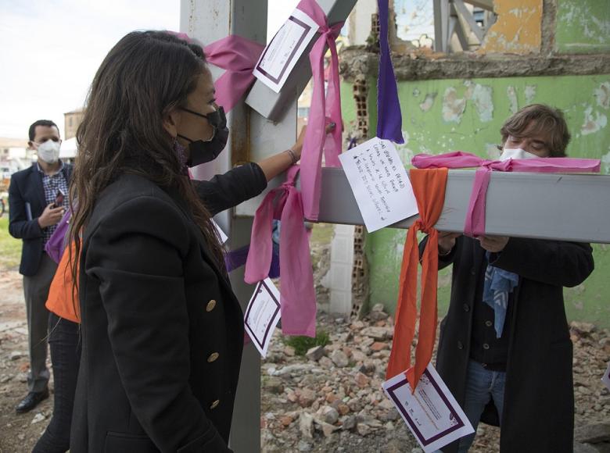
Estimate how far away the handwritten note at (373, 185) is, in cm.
125.5
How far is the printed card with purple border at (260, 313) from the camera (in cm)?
153.8
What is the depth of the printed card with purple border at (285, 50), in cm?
142.6
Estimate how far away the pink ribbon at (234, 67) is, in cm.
154.7
